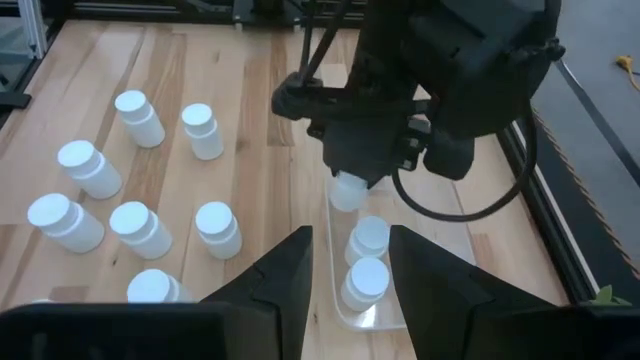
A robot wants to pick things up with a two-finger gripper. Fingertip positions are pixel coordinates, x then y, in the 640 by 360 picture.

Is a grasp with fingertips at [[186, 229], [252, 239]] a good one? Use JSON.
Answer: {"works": true}

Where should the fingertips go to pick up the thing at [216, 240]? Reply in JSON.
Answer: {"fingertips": [[193, 243], [245, 219]]}

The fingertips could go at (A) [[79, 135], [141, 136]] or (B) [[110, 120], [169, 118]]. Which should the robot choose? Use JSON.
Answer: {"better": "B", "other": "slips"}

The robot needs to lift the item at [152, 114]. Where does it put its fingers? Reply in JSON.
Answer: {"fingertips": [[116, 128], [162, 110]]}

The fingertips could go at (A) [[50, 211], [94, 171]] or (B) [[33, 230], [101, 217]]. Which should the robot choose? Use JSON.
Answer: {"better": "B", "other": "finger_hits_object"}

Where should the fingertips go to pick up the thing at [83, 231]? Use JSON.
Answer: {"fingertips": [[41, 246], [91, 202]]}

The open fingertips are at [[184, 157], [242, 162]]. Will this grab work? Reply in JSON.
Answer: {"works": false, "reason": "misses"}

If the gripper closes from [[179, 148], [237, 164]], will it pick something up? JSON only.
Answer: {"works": false, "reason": "misses"}

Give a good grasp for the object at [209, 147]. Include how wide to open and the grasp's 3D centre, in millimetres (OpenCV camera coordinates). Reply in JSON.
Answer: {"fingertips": [[178, 138], [225, 125]], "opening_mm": 60, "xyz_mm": [-152, -65, 418]}

